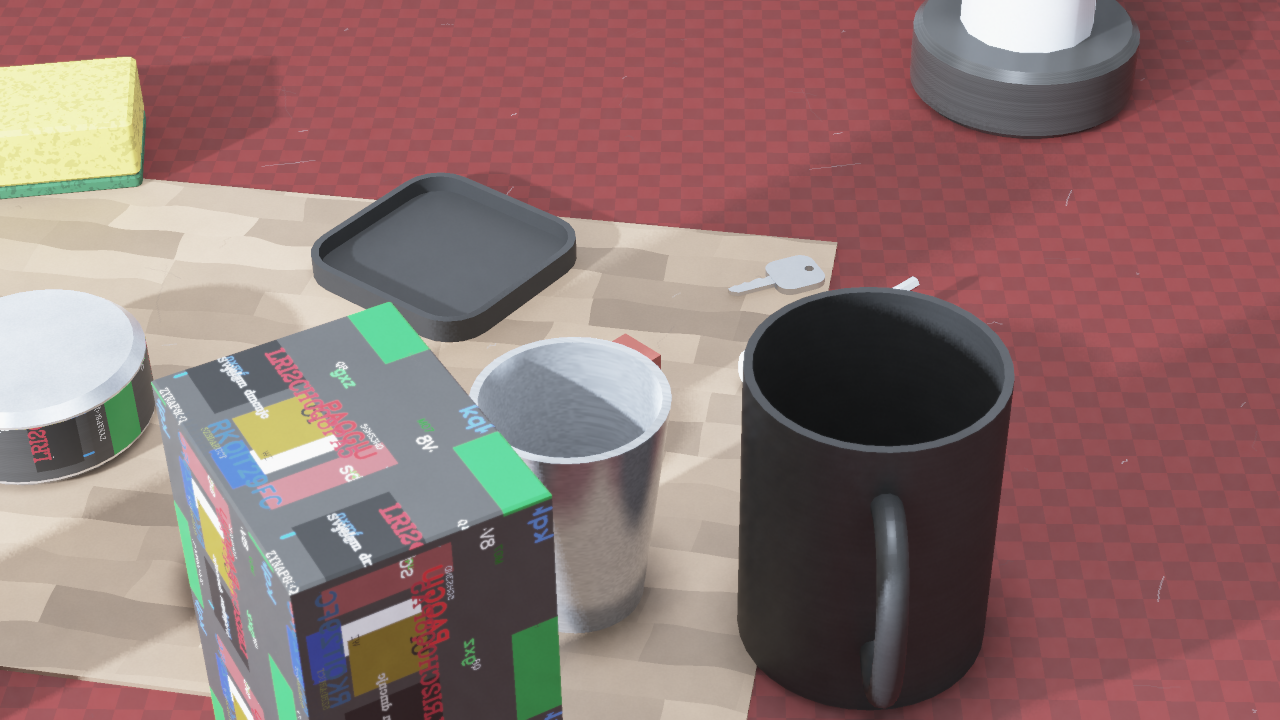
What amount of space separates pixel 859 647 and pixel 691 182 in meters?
0.33

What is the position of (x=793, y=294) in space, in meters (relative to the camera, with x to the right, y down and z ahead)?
(0.064, -0.027, 0.896)

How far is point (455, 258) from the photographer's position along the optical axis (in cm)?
91.5

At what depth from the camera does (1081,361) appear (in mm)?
862

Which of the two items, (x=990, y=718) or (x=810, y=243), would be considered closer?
(x=990, y=718)

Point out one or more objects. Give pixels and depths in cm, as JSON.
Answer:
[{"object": "cup", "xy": [593, 492], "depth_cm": 69.2}, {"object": "mug", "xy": [870, 494], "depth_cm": 65.4}]

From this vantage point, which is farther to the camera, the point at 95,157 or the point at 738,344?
the point at 95,157

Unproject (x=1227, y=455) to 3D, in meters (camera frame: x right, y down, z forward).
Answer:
(0.222, 0.036, 0.814)

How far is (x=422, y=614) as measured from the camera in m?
0.54

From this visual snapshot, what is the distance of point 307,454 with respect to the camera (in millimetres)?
553

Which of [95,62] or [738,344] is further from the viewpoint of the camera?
[95,62]

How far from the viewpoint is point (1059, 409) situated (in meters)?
0.84

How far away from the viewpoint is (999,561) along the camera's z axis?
2.525ft

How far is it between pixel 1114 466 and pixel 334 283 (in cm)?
32.6

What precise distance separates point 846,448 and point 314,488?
0.579ft

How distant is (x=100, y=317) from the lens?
83.0 centimetres

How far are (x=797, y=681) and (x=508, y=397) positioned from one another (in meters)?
0.14

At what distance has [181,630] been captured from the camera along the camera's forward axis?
0.74 m
